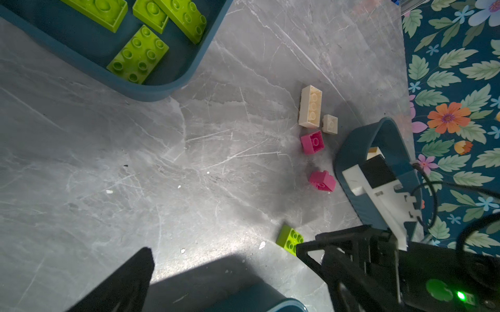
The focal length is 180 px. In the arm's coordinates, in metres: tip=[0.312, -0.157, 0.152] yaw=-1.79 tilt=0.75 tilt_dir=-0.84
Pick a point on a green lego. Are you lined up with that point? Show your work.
Green lego: at (138, 59)
Spot straight below the gripper: (185, 214)
Gap right in the image ≈ -0.058 m
Gap up in the image ≈ 0.161 m
Image right, in the arm's axes = (cos(yaw), sin(yaw)) = (cos(-1.79), sin(-1.79)) = (-0.217, -0.976)
Image up, in the arm's axes = (-sin(yaw), cos(yaw)) = (0.976, -0.217)
Move = gap right × image right + gap up × image up = -0.058 × (-0.217, -0.976) + 0.161 × (0.976, -0.217) = (0.170, 0.022) m
New position = tip + move = (0.312, -0.157) + (0.170, 0.022) = (0.482, -0.135) m
Length of the move = √(0.170² + 0.022²) = 0.171 m
Lined up (within 0.02 m)? 0.171 ≥ 0.02, so no
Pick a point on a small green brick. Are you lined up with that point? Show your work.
Small green brick: at (289, 238)
Spot straight below the gripper: (185, 214)
Gap right in the image ≈ 0.155 m
Gap up in the image ≈ -0.045 m
Image right, in the arm's axes = (cos(yaw), sin(yaw)) = (cos(-1.79), sin(-1.79)) = (-0.217, -0.976)
Image up, in the arm's axes = (-sin(yaw), cos(yaw)) = (0.976, -0.217)
Move = gap right × image right + gap up × image up = 0.155 × (-0.217, -0.976) + (-0.045) × (0.976, -0.217) = (-0.078, -0.142) m
New position = tip + move = (0.312, -0.157) + (-0.078, -0.142) = (0.234, -0.299) m
Length of the move = √((-0.078)² + (-0.142)²) = 0.162 m
Lined up (within 0.02 m)? 0.162 ≥ 0.02, so no
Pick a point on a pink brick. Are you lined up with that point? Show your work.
Pink brick: at (322, 180)
Spot straight below the gripper: (185, 214)
Gap right in the image ≈ 0.226 m
Gap up in the image ≈ 0.038 m
Image right, in the arm's axes = (cos(yaw), sin(yaw)) = (cos(-1.79), sin(-1.79)) = (-0.217, -0.976)
Image up, in the arm's axes = (-sin(yaw), cos(yaw)) = (0.976, -0.217)
Move = gap right × image right + gap up × image up = 0.226 × (-0.217, -0.976) + 0.038 × (0.976, -0.217) = (-0.012, -0.229) m
New position = tip + move = (0.312, -0.157) + (-0.012, -0.229) = (0.300, -0.386) m
Length of the move = √((-0.012)² + (-0.229)²) = 0.229 m
Lined up (within 0.02 m)? 0.229 ≥ 0.02, so no
